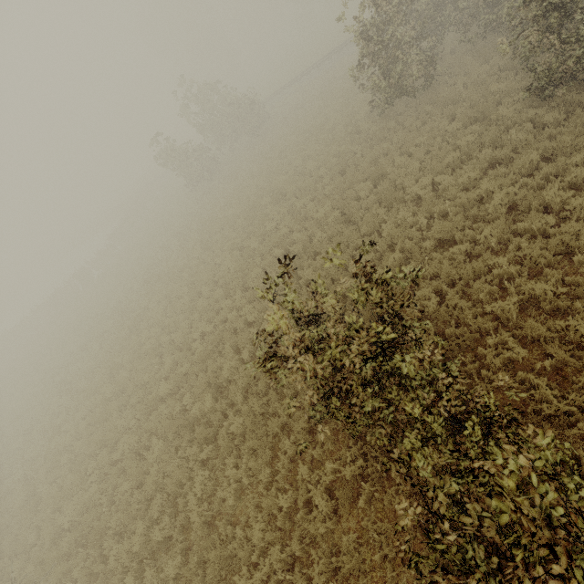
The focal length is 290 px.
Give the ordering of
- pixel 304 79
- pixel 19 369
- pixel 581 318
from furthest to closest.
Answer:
pixel 304 79 > pixel 19 369 > pixel 581 318

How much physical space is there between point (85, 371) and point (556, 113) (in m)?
24.0

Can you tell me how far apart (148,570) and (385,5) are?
19.6 meters

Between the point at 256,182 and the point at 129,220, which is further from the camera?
the point at 129,220

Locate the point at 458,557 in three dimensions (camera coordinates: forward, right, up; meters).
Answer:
(2.68, 1.53, -2.44)

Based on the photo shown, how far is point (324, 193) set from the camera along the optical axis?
14.8 metres

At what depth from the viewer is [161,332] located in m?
15.4

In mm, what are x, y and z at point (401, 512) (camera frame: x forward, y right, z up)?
(2957, 1104, -2232)

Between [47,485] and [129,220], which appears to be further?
[129,220]

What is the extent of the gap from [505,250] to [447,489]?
7.33 metres

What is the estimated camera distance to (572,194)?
7.54 metres

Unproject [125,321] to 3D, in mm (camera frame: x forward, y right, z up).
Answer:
(18938, -10800, -1923)

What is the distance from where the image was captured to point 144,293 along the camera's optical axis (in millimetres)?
19312

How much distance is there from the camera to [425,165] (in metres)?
11.5

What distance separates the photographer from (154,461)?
9992mm

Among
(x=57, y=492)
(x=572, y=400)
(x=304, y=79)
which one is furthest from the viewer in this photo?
(x=304, y=79)

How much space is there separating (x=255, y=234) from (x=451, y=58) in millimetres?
13383

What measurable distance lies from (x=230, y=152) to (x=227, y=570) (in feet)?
107

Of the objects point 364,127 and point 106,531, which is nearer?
point 106,531

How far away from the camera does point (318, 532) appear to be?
6090 millimetres
